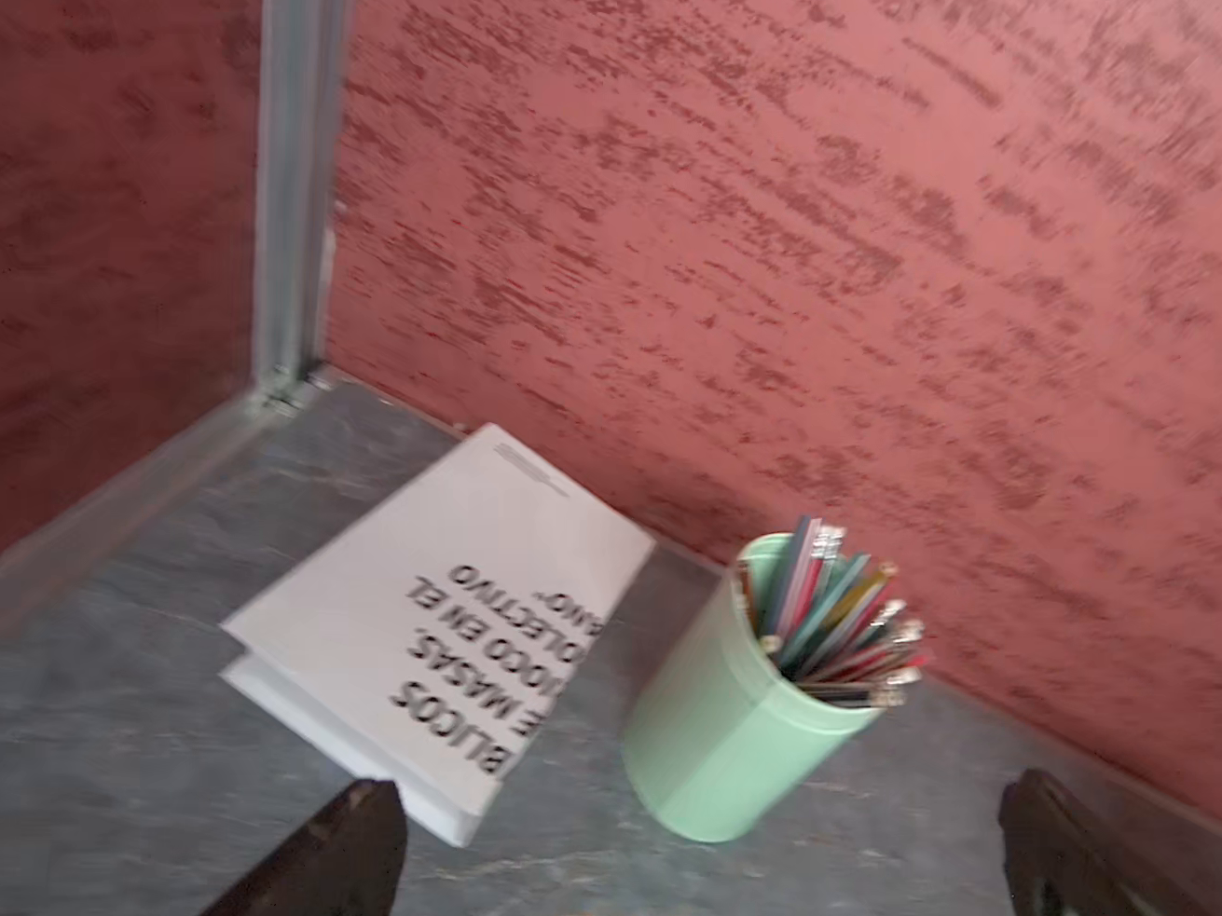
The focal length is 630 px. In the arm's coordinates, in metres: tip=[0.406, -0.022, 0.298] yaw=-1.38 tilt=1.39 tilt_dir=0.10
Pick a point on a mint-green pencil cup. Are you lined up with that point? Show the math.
Mint-green pencil cup: at (733, 744)
Where the gripper would land if lowered straight down: below the picture
Gap right in the picture ≈ 0.111 m
Gap up in the picture ≈ 0.123 m
Picture right, in the arm's axes = (cos(yaw), sin(yaw)) = (cos(-1.38), sin(-1.38)) = (0.190, -0.982)
Picture up, in the arm's axes = (-sin(yaw), cos(yaw)) = (0.982, 0.190)
Move = gap right * picture right + gap up * picture up = 0.111 * (0.190, -0.982) + 0.123 * (0.982, 0.190) = (0.142, -0.086) m
New position = tip + move = (0.406, -0.022) + (0.142, -0.086) = (0.548, -0.108) m
Length of the move = sqrt(0.142^2 + (-0.086)^2) = 0.166 m
Lined up (within 0.02 m)? 0.166 >= 0.02, so no
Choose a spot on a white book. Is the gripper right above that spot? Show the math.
White book: at (442, 630)
Where the gripper would land if lowered straight down: below the picture
Gap right in the picture ≈ -0.043 m
Gap up in the picture ≈ 0.178 m
Picture right, in the arm's axes = (cos(yaw), sin(yaw)) = (cos(-1.38), sin(-1.38)) = (0.190, -0.982)
Picture up, in the arm's axes = (-sin(yaw), cos(yaw)) = (0.982, 0.190)
Move = gap right * picture right + gap up * picture up = -0.043 * (0.190, -0.982) + 0.178 * (0.982, 0.190) = (0.167, 0.076) m
New position = tip + move = (0.406, -0.022) + (0.167, 0.076) = (0.573, 0.054) m
Length of the move = sqrt(0.167^2 + 0.076^2) = 0.183 m
Lined up (within 0.02 m)? 0.183 >= 0.02, so no
